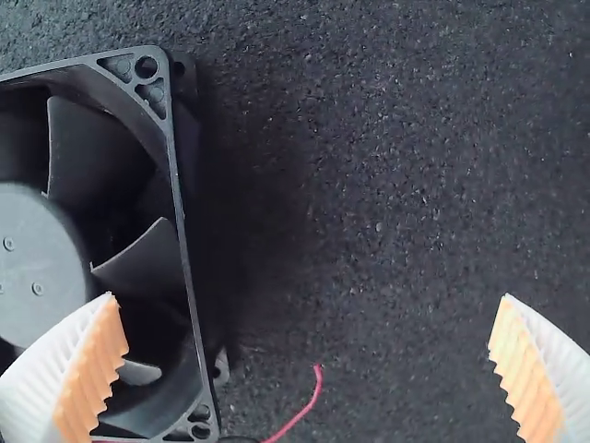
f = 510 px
Measured from the camera, is the point at 412,316 farther than the point at 144,44? True or false?
=> True
How much more depth does the point at 168,194 have than the point at 12,331?
=> 2.1 cm
Distance, the point at 182,173 to the point at 336,185?
=> 4.6 cm
Find which of the point at 182,173 and the point at 377,339 lies farther from the camera.
=> The point at 377,339
How far does the camera sit from the point at 336,185?
=> 13.2 cm
Estimate the real-world distance between the point at 377,339 and the point at 12,331.
=> 10.3 cm
